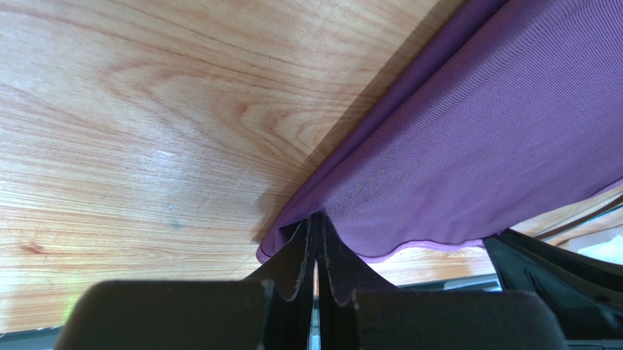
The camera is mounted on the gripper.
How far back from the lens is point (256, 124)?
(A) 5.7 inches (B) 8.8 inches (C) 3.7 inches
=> (C) 3.7 inches
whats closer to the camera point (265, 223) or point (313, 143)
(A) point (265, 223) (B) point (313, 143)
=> (B) point (313, 143)
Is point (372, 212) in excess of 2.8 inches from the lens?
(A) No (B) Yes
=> (B) Yes
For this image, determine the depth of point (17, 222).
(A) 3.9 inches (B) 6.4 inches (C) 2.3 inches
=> (A) 3.9 inches
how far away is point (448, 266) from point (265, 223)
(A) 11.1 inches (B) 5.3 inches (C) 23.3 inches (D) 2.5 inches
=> (A) 11.1 inches
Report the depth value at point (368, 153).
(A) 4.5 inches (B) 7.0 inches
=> (A) 4.5 inches
